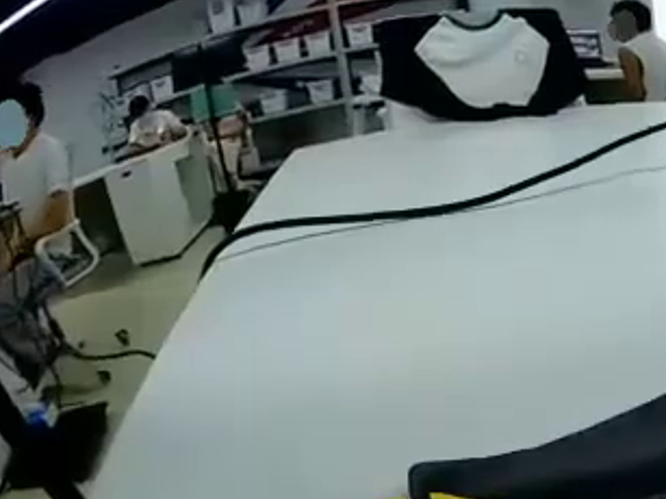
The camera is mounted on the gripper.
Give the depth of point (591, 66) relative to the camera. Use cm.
266.3 cm
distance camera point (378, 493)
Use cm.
12.2 cm
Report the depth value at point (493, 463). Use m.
0.120 m
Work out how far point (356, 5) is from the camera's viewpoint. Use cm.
446.5 cm
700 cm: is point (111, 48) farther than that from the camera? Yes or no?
no
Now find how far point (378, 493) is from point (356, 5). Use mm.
5129 mm
